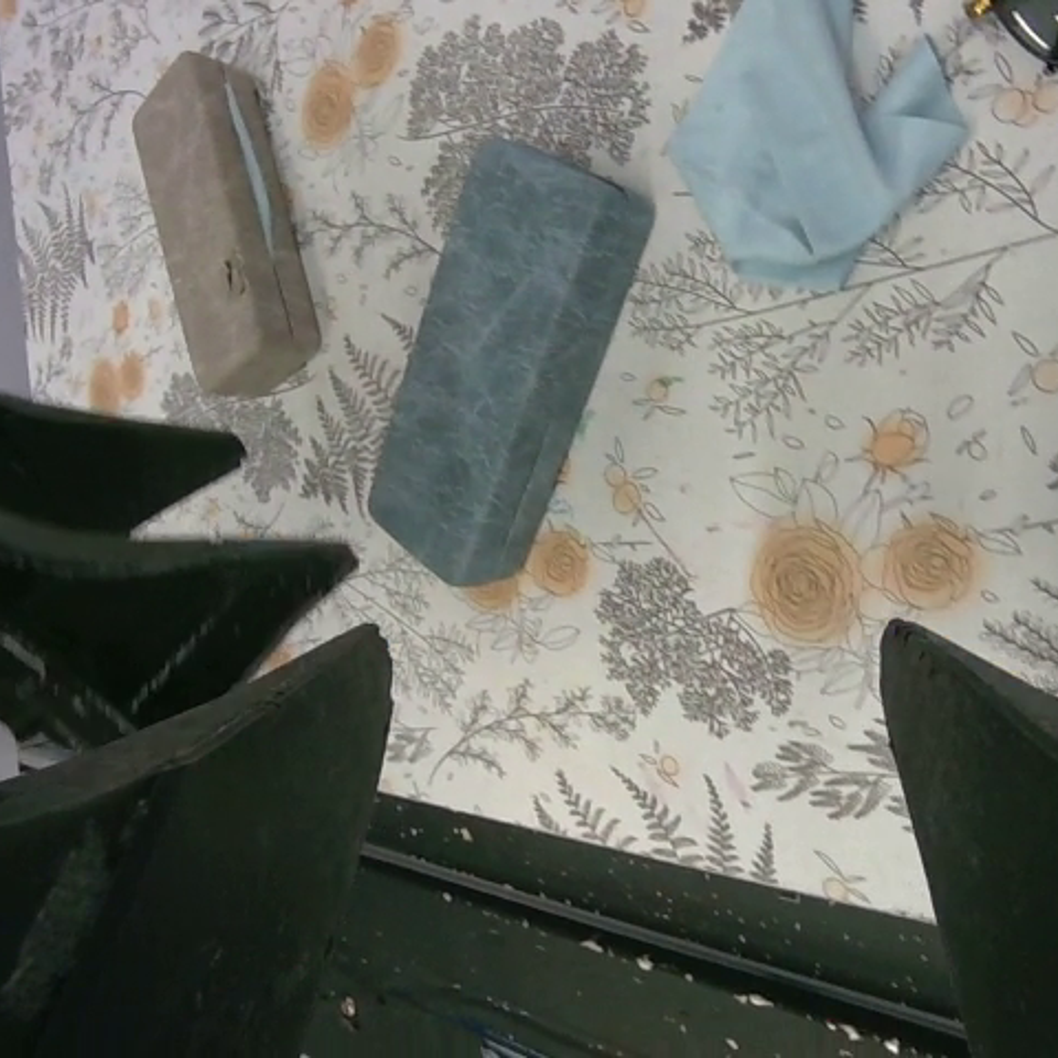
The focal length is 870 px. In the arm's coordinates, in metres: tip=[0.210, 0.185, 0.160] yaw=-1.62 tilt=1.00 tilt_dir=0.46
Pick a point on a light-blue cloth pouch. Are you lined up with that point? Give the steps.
Light-blue cloth pouch: pixel (821, 133)
Going straight down, the gripper lands at: (925, 583)
Offset right in the picture ≈ -0.027 m
Offset up in the picture ≈ 0.139 m
Picture right, in the arm's axes = (cos(yaw), sin(yaw)) = (cos(-1.62), sin(-1.62)) = (-0.049, -0.999)
Picture up, in the arm's axes = (-sin(yaw), cos(yaw)) = (0.999, -0.049)
Move = offset right * picture right + offset up * picture up = -0.027 * (-0.049, -0.999) + 0.139 * (0.999, -0.049) = (0.140, 0.020) m
New position = tip + move = (0.210, 0.185) + (0.140, 0.020) = (0.350, 0.205) m
Distance to move = sqrt(0.140^2 + 0.020^2) = 0.141 m
Lined up (within 0.02 m)? 0.141 >= 0.02, so no
